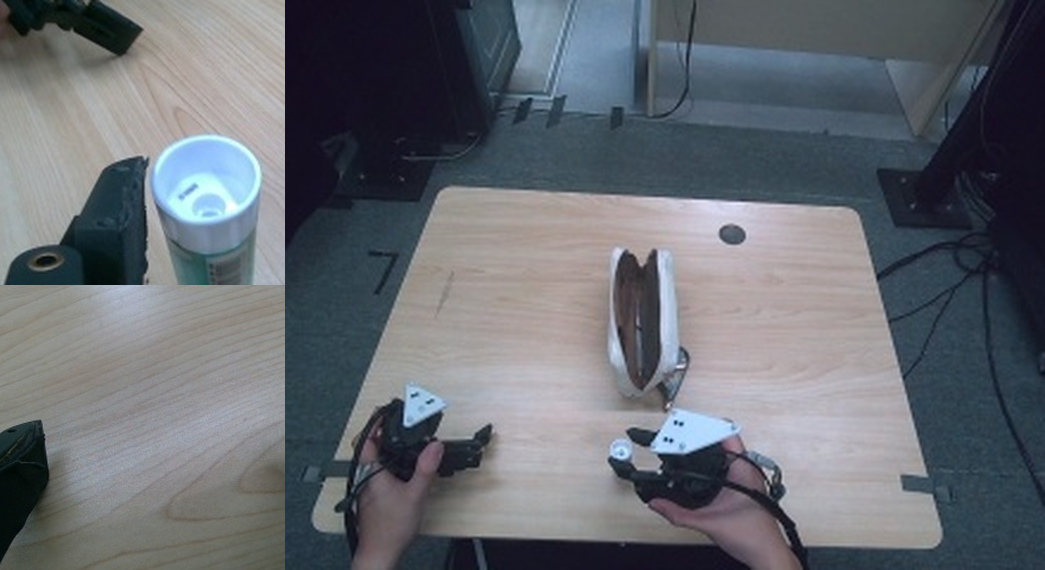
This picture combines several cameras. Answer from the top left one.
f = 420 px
Operator: Measure the small white tube at pixel <208, 232> to the spot at pixel <29, 87>, straight line.
Robot: Roughly 8.9 in in a straight line.
Operator: Guess how far the small white tube at pixel <208, 232> is from the lens.
Robot: About 3.4 in.
Operator: Which has more distance from the camera: the spot at pixel <241, 241> or the spot at pixel <268, 129>?
Robot: I'd go with the spot at pixel <268, 129>.
Operator: In this picture, how far from the camera is the spot at pixel <122, 137>?
Robot: I'd say 9.5 in.
Operator: In this picture, how far from the camera is the spot at pixel <6, 89>?
Robot: Looks like 11.5 in.
Operator: Which one's further back, the spot at pixel <216, 261> or the spot at pixel <112, 102>?
Robot: The spot at pixel <112, 102> is the more distant one.
